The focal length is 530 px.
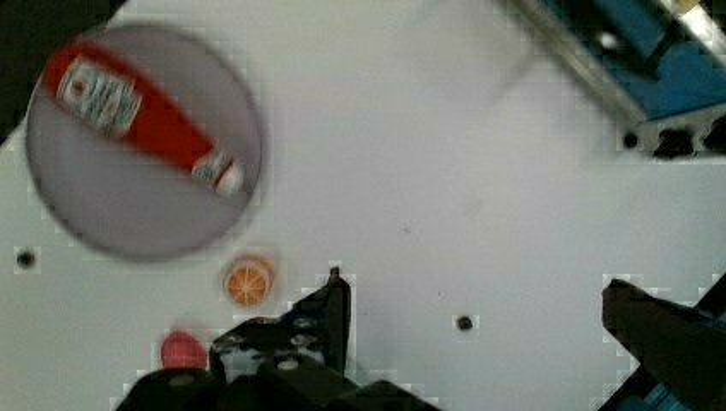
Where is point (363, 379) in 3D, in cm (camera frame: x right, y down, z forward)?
(-0.8, 18.8, 55.5)

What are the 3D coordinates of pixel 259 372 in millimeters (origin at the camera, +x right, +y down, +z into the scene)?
(-22, 34, 103)

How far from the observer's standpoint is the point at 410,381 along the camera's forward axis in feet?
1.84

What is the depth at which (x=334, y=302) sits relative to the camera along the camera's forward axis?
0.14m

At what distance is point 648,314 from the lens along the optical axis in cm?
14.6

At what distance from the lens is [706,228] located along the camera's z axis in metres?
0.57

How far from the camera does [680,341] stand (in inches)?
5.16

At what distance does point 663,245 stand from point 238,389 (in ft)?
1.88

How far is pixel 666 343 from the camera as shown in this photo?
0.14 metres

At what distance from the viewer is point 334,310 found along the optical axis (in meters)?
0.13

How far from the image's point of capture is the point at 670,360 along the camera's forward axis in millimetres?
136

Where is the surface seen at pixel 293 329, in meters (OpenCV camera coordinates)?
(-0.017, 0.029, 0.119)

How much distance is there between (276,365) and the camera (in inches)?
3.94
